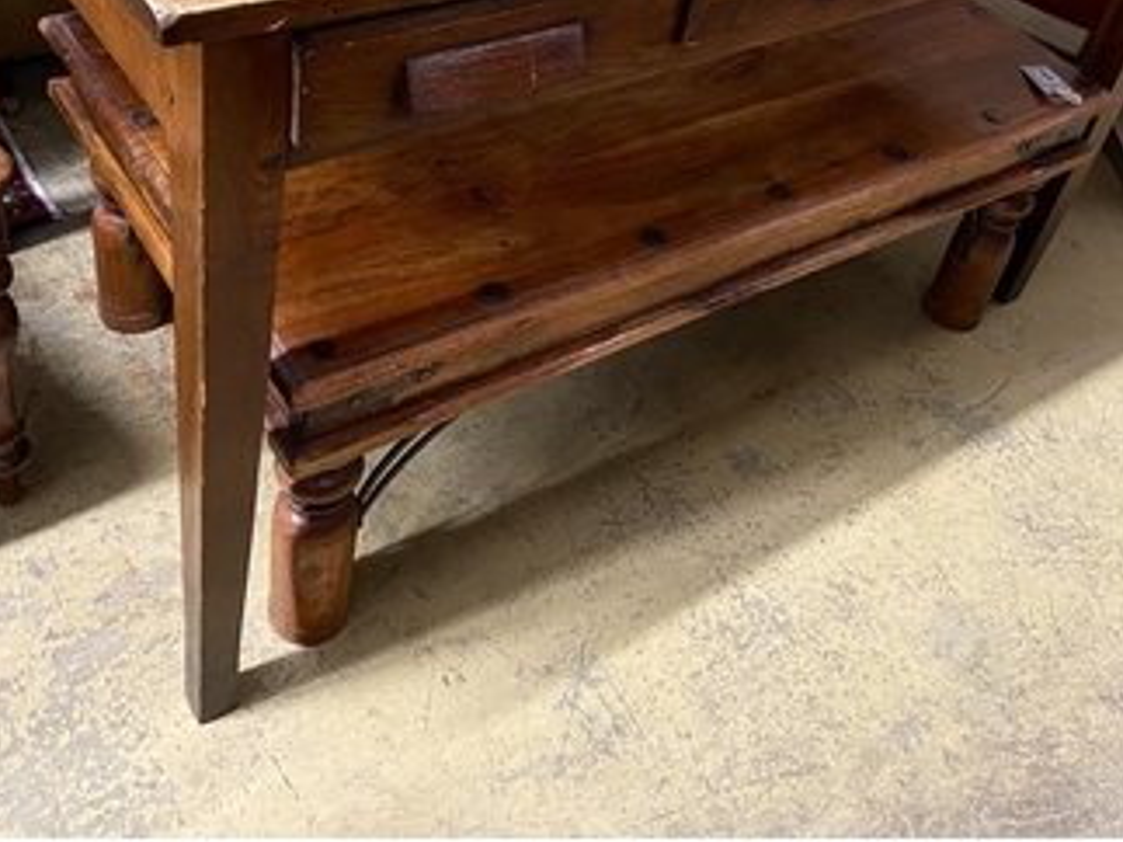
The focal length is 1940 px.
[INFO] the surface at 450,283 distance from the table leg at 220,328: 1.2 feet
[INFO] depth to the table leg at 220,328: 6.3 feet
[INFO] camera depth of the surface at 804,614: 8.4 feet
[INFO] distance between the surface at 804,614 and the surface at 902,339: 2.0 feet
